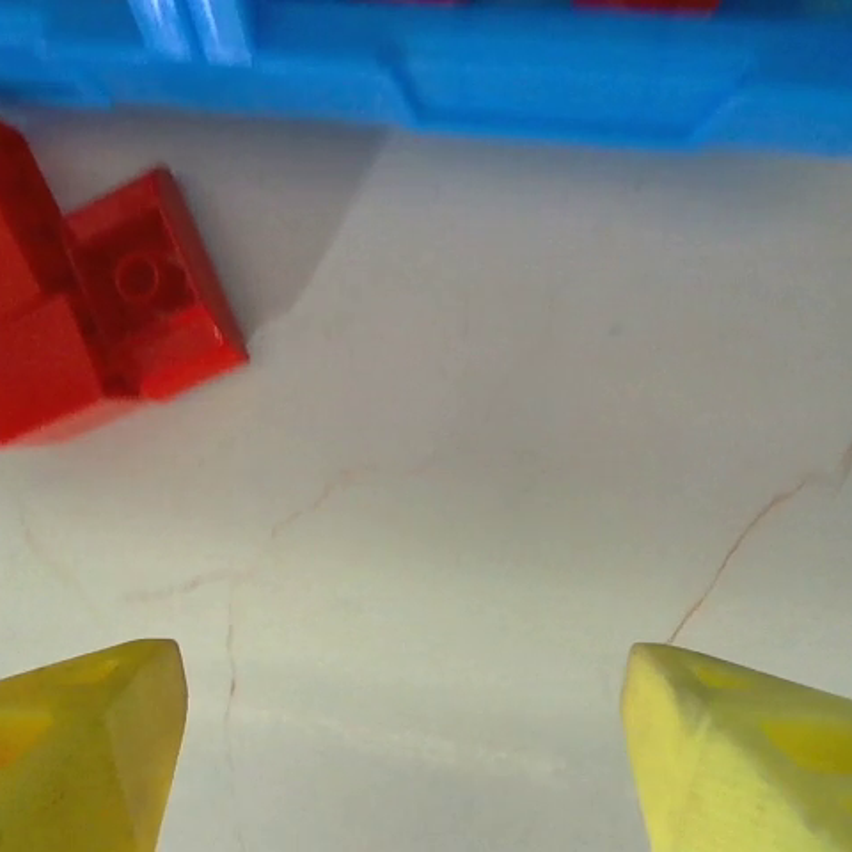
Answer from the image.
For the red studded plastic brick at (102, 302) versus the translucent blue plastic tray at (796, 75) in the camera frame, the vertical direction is down.
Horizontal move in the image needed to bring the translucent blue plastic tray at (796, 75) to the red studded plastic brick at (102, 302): left.
